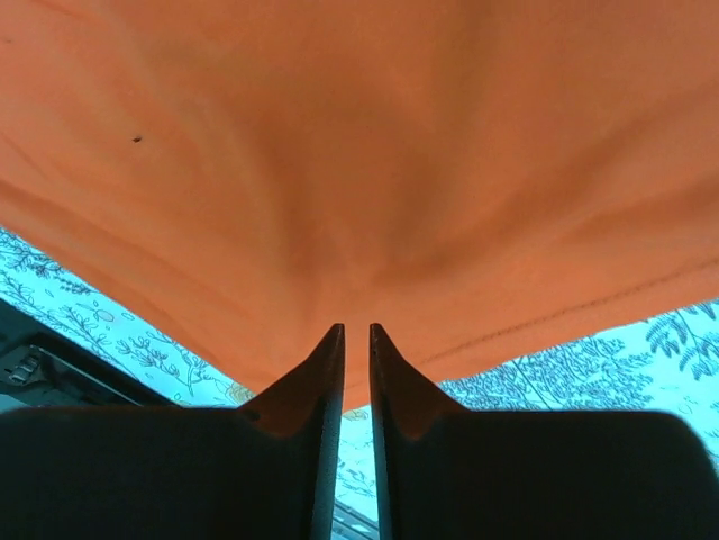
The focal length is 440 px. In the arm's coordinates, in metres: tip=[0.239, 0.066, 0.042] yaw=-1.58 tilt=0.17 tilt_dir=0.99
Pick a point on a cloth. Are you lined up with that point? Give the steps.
Cloth: pixel (360, 169)
Going straight down, the gripper lands at: (368, 268)
Gap right in the picture ≈ -0.003 m
Gap up in the picture ≈ 0.044 m
Picture right, in the arm's axes = (cos(yaw), sin(yaw)) = (cos(-1.58), sin(-1.58)) = (-0.009, -1.000)
Picture up, in the arm's axes = (-sin(yaw), cos(yaw)) = (1.000, -0.009)
Move = gap right × picture right + gap up × picture up = -0.003 × (-0.009, -1.000) + 0.044 × (1.000, -0.009) = (0.044, 0.003) m
Target = tip + move = (0.239, 0.066) + (0.044, 0.003) = (0.283, 0.069) m
Distance to move = √(0.044² + 0.003²) = 0.044 m
Lined up (within 0.02 m)? 0.044 ≥ 0.02, so no
